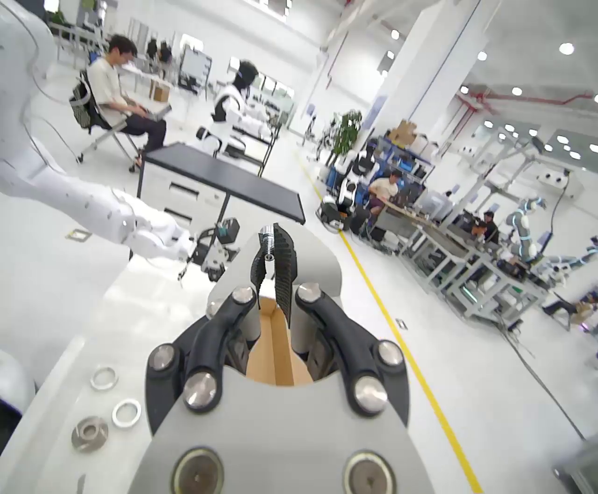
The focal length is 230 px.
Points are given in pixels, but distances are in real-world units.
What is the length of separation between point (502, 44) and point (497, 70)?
77.4cm

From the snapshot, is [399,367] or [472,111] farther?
[472,111]

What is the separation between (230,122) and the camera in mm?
2422

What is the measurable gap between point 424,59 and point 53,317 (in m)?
5.78

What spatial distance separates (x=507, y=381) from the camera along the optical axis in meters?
2.34

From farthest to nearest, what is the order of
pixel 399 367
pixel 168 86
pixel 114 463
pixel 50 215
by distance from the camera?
pixel 168 86 > pixel 50 215 > pixel 114 463 > pixel 399 367

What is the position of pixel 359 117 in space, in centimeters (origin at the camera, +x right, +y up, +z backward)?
(151.5, 257.8, -466.1)

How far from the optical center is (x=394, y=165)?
3940mm

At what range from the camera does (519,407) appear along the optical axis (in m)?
2.04

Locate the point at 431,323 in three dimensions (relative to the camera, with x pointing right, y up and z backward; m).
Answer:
(1.760, -1.026, -2.657)

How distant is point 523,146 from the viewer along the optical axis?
3125 mm

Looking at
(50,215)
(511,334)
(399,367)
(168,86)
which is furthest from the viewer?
(168,86)

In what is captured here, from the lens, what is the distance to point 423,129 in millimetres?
4308

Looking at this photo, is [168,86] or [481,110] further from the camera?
[481,110]

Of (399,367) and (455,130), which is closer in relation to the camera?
(399,367)

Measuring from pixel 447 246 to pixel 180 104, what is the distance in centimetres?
587.1

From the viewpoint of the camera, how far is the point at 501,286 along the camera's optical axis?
9.738ft

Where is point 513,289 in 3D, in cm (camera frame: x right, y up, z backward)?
(365.8, -80.4, -336.5)

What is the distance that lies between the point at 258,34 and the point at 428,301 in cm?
722.4

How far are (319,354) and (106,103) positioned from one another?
3.08 meters

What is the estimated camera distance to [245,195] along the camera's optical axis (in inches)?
39.24

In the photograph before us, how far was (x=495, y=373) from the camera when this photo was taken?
2384mm

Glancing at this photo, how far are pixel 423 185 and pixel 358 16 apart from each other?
4.68 meters
